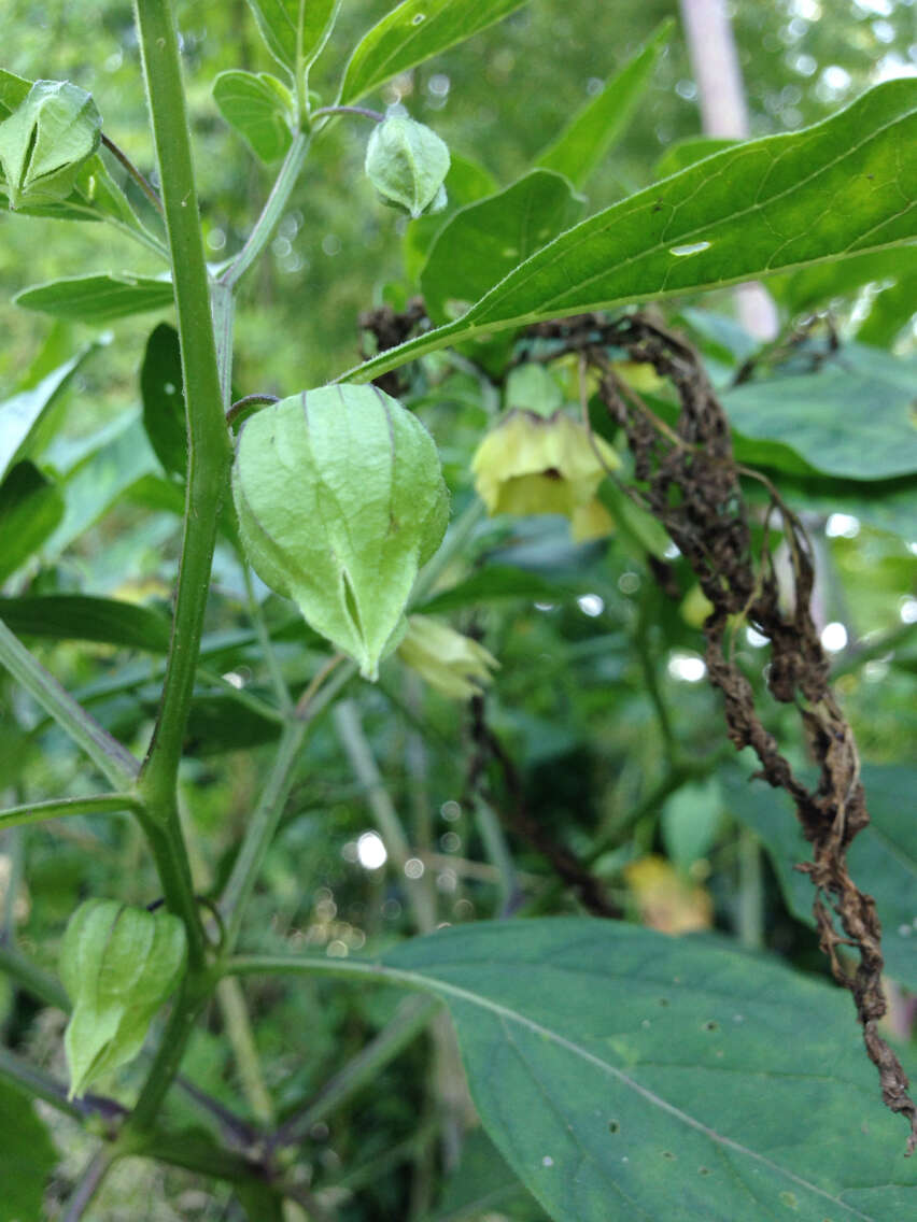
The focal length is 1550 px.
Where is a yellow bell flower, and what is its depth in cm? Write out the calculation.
Position in the image: (546, 470)
Opposite edges: (481, 442), (612, 521)
Apparent size = sqrt((612 - 481)^2 + (521 - 442)^2) = 153 px
Actual size ≈ 2.8 cm
Depth = focal length * actual size / apparent size = 1550 * 2.8 / 153 = 28.4 cm
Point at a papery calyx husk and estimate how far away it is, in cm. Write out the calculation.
Position in the image: (340, 510)
Opposite edges: (318, 389), (375, 679)
Apparent size = sqrt((375 - 318)^2 + (679 - 389)^2) = 296 px
Actual size ≈ 3.8 cm
Depth = focal length * actual size / apparent size = 1550 * 3.8 / 296 = 19.9 cm
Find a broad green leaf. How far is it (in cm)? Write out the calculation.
Position in the image: (603, 115)
Opposite edges: (559, 172), (672, 20)
Apparent size = sqrt((672 - 559)^2 + (172 - 20)^2) = 189 px
Actual size ≈ 3.6 cm
Depth = focal length * actual size / apparent size = 1550 * 3.6 / 189 = 29.5 cm
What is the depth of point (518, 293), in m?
0.214
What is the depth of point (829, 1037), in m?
0.250
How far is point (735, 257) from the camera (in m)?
0.212
